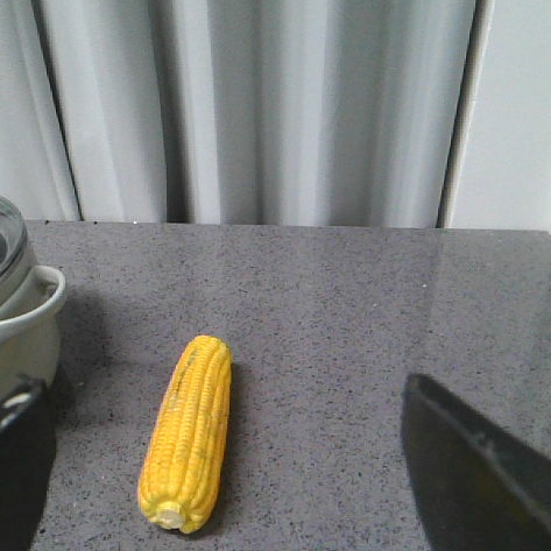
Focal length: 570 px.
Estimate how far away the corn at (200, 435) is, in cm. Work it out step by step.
Actual size: about 5.0 cm
Endpoints: (155, 424), (226, 442)
Apparent size = sqrt((226 - 155)^2 + (442 - 424)^2) = 73 px
Depth = focal length * actual size / apparent size = 570 * 5.0 / 73 = 39.0 cm
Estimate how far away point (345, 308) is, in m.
0.561
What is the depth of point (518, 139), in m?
0.619
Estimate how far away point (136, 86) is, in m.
0.661
